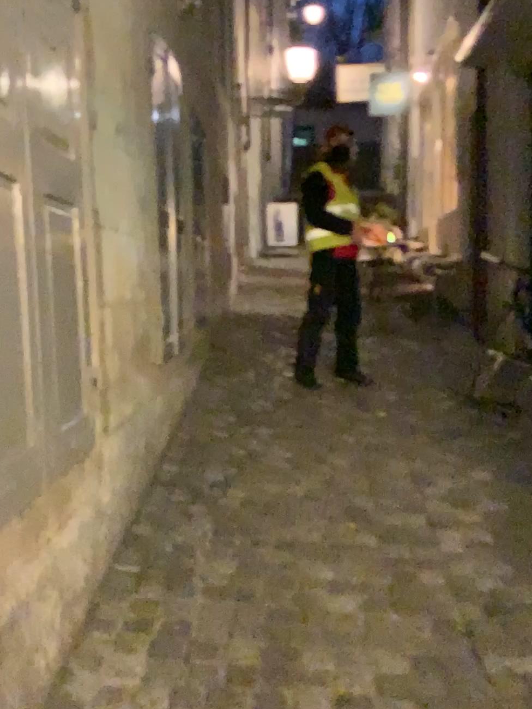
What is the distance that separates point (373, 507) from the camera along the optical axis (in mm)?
3569

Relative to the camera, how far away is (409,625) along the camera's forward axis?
8.40 ft

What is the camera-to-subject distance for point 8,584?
193cm

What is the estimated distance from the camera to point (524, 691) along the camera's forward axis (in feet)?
7.23

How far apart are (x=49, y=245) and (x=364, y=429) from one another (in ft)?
8.73

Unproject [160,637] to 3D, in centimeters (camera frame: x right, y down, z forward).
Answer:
(-30, 82, 245)

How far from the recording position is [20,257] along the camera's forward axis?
2116 mm

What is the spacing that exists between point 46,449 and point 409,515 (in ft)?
5.52

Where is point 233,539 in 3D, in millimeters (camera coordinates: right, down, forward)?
(-121, 696, 3204)

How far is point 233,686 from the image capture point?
220 cm

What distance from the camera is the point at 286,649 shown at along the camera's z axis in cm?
240

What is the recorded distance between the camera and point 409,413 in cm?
498

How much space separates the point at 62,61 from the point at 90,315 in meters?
0.82

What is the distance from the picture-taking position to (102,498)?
9.62 ft

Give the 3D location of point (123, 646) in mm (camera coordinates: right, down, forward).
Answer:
(-401, 820, 2387)
